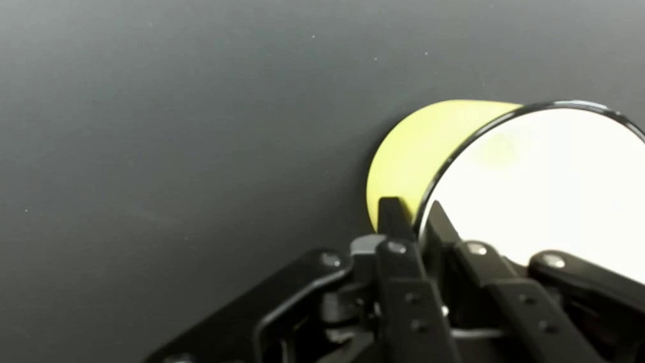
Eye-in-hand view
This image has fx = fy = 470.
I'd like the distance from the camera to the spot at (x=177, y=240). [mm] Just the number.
231
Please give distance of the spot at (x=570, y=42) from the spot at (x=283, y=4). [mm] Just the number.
145
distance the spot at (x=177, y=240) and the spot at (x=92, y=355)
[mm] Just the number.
74
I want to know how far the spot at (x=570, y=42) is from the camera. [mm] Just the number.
233
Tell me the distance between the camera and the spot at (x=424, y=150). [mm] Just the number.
167
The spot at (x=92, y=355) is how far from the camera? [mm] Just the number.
238
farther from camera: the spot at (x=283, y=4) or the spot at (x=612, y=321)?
spot at (x=283, y=4)
